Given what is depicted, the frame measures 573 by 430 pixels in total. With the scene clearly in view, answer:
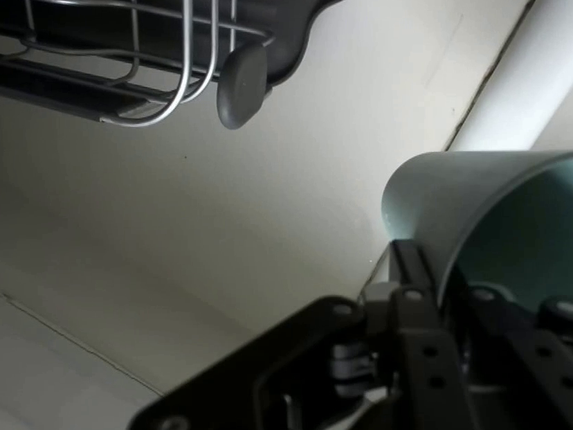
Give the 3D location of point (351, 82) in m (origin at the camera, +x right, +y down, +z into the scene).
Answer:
(0.045, -0.091, 0.345)

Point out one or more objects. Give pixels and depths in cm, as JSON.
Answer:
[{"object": "dish rack", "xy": [187, 46], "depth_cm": 27.1}]

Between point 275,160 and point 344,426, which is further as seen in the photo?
point 275,160

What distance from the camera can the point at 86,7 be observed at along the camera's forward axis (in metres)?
0.351

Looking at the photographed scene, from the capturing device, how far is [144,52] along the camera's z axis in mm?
350

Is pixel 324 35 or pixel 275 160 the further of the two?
pixel 275 160

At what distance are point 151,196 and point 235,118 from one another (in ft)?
0.779

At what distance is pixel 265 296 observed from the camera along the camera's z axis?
46.6 cm

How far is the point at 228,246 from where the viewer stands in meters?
0.456

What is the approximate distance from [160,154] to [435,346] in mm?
378

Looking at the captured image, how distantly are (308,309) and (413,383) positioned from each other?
0.127 feet

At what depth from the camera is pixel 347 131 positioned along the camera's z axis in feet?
1.188

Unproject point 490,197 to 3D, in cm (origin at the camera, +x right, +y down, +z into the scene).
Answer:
(5.4, -0.5, 13.1)

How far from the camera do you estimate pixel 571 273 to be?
0.605 ft

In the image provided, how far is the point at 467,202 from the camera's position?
0.141m

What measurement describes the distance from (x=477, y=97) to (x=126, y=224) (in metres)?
0.335

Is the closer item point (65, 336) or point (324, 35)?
point (324, 35)

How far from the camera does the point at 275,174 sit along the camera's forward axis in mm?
403
